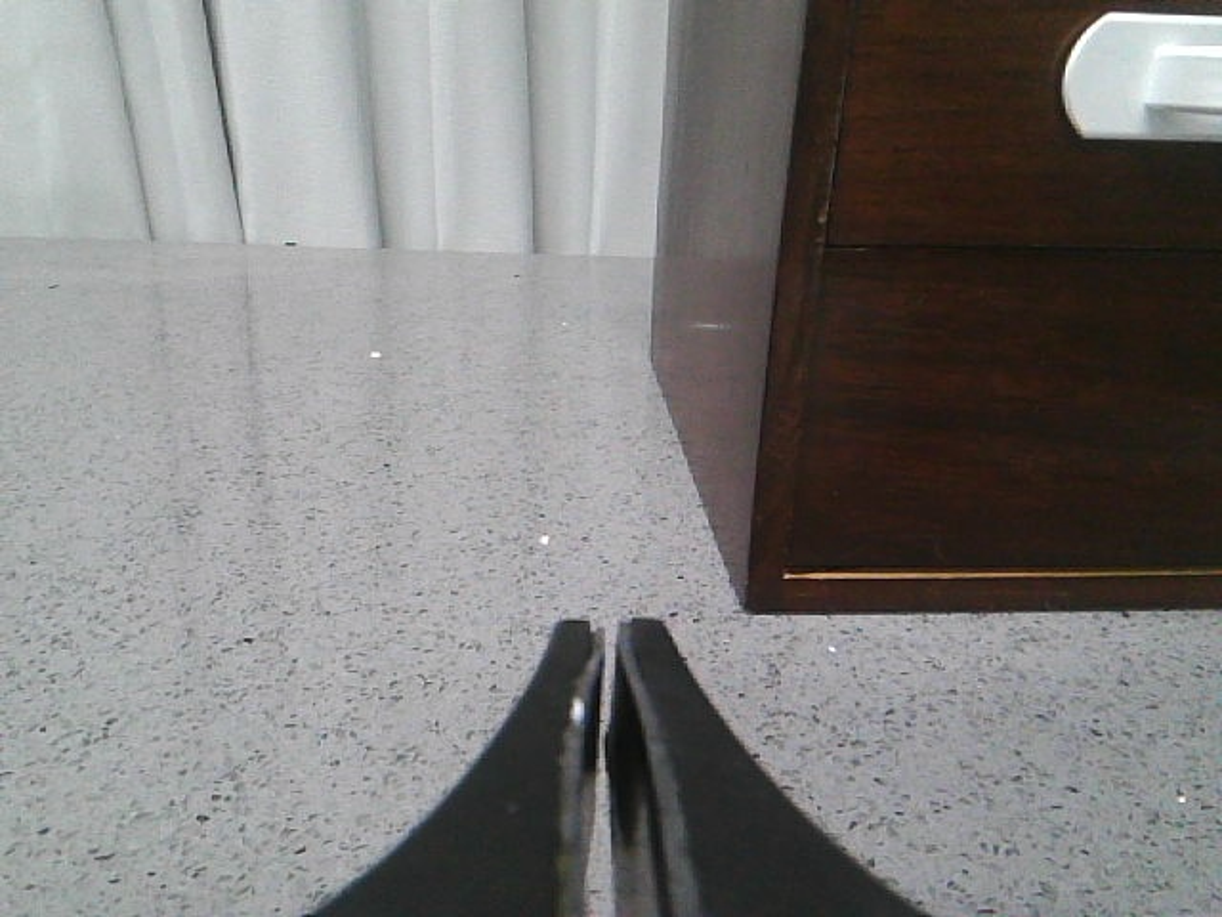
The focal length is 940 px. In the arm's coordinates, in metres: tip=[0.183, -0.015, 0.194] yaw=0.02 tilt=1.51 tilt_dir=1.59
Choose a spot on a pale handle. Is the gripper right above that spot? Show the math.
Pale handle: pixel (1146, 79)
Spot straight below the gripper: below the picture
Gap right in the picture ≈ 0.132 m
Gap up in the picture ≈ 0.152 m
Picture right, in the arm's axes = (cos(yaw), sin(yaw)) = (cos(0.02), sin(0.02)) = (1.000, 0.020)
Picture up, in the arm's axes = (-sin(yaw), cos(yaw)) = (-0.020, 1.000)
Move = gap right × picture right + gap up × picture up = 0.132 × (1.000, 0.020) + 0.152 × (-0.020, 1.000) = (0.129, 0.155) m
New position = tip + move = (0.183, -0.015) + (0.129, 0.155) = (0.312, 0.140) m
Distance to move = √(0.129² + 0.155²) = 0.202 m
Lined up (within 0.02 m)? 0.202 ≥ 0.02, so no
